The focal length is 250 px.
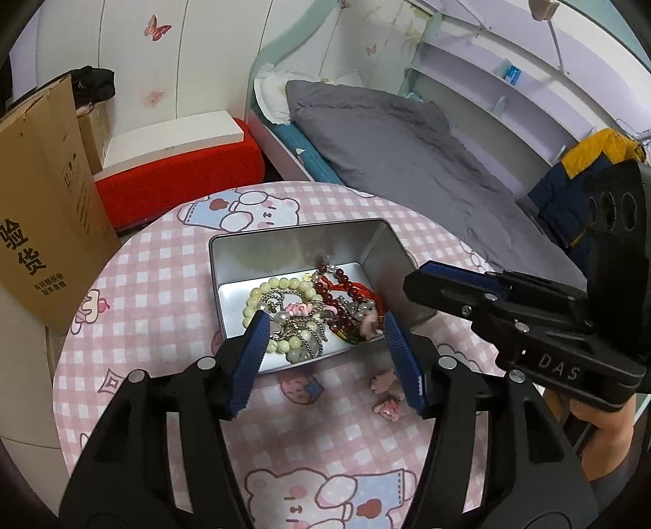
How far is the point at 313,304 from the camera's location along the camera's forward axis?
0.199m

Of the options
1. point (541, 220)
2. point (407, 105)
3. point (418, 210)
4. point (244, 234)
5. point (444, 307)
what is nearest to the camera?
point (444, 307)

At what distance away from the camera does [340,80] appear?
4.103 ft

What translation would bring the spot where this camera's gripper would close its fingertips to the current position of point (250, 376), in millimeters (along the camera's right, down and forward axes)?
(-29, 13, -47)

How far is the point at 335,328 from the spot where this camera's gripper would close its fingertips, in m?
0.079

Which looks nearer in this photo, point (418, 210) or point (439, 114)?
point (418, 210)

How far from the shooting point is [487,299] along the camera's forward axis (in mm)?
98

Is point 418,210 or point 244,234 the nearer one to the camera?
point 244,234

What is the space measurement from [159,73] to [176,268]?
1132 millimetres

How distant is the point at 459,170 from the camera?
0.983 m

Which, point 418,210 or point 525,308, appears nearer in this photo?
point 525,308

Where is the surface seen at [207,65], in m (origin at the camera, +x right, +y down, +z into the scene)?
(-0.555, -0.855, 0.830)

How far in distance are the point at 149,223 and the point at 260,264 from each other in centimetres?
106.8

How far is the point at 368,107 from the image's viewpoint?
43.12 inches

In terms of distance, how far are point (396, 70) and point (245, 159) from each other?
1.256 metres

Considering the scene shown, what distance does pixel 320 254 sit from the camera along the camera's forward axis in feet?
0.715

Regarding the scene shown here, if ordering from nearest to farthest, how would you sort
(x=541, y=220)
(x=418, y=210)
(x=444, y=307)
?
(x=444, y=307) < (x=418, y=210) < (x=541, y=220)

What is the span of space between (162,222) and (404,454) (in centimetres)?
31.5

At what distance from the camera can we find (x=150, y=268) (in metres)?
0.190

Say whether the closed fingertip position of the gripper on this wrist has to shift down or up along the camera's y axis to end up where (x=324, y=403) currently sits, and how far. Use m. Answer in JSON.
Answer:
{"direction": "down", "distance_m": 0.081}

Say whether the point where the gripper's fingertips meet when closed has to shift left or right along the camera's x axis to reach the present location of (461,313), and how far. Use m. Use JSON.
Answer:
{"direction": "right", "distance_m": 0.065}

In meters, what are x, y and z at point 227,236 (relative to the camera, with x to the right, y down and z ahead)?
(-0.066, -0.010, 0.156)

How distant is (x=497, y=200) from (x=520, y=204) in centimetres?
34.1

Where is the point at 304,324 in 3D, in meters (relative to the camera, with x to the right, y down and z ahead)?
(-0.018, 0.056, 0.186)

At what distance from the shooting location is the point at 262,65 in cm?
95.5

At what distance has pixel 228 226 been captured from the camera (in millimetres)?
241

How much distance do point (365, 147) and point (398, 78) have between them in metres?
1.094
